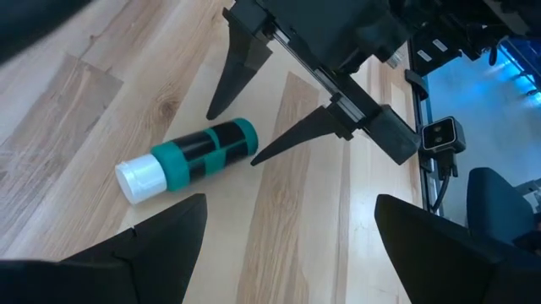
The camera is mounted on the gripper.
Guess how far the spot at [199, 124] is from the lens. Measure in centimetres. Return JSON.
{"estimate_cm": 23.0}
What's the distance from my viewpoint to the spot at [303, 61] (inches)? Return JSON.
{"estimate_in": 7.4}
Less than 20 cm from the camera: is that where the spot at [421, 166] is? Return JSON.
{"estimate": false}
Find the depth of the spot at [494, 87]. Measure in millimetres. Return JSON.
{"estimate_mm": 3635}
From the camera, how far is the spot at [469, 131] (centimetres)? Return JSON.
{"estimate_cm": 269.2}
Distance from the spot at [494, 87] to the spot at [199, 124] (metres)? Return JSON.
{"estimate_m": 4.647}
